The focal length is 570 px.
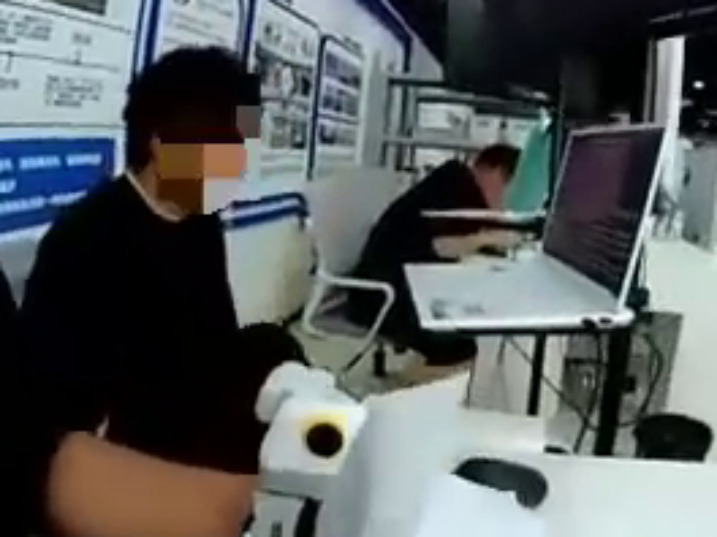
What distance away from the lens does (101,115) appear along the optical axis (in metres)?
1.755

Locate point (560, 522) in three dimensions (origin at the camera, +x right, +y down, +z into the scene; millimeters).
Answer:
(176, 233, 461)

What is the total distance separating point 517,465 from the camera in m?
0.533

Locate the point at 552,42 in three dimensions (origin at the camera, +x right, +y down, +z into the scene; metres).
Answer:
(0.293, -0.371, 0.830)

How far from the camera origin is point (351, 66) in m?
4.127

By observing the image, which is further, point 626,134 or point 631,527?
point 626,134

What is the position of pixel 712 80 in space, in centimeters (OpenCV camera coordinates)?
(320.6, -187.5, 441.8)

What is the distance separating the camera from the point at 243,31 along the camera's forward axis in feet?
8.431

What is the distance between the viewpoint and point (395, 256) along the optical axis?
2.025 m

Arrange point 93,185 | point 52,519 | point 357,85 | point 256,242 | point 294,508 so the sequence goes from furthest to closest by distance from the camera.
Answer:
point 357,85 > point 256,242 > point 93,185 > point 52,519 > point 294,508

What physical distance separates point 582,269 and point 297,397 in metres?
0.558

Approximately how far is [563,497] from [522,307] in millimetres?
261

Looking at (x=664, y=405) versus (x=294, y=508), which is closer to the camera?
(x=294, y=508)

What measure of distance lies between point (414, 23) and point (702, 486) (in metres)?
5.530

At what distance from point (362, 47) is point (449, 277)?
12.610 feet

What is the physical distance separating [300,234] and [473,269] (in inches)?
107.64

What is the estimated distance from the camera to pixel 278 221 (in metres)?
3.278

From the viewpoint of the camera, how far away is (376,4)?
443.2 centimetres

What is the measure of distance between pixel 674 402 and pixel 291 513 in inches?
77.77

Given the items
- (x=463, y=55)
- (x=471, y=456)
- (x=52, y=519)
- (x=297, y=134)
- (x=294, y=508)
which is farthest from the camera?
(x=297, y=134)

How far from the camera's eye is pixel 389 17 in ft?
15.816

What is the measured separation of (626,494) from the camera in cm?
49.6

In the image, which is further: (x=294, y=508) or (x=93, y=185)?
(x=93, y=185)
